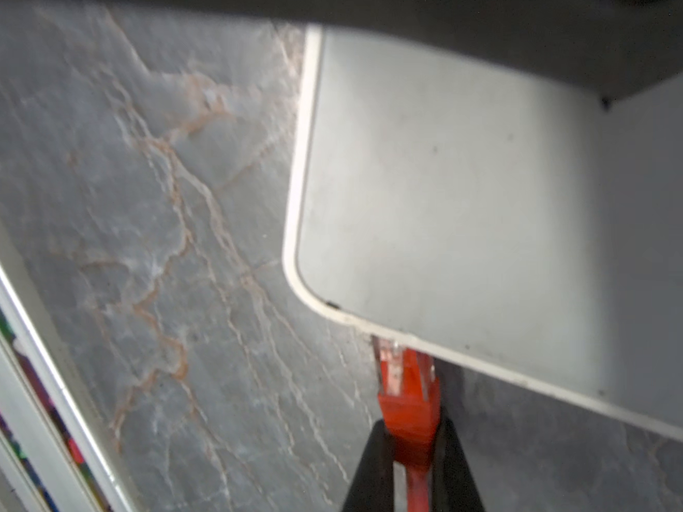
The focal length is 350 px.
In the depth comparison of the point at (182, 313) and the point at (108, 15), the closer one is the point at (108, 15).
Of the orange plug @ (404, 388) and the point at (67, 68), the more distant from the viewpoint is the point at (67, 68).
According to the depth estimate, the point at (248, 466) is 12.6 cm from the camera.
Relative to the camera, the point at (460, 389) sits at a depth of 8.9 cm.
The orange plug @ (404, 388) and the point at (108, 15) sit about 10.8 cm from each other.
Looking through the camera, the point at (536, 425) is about 8.5 cm away.
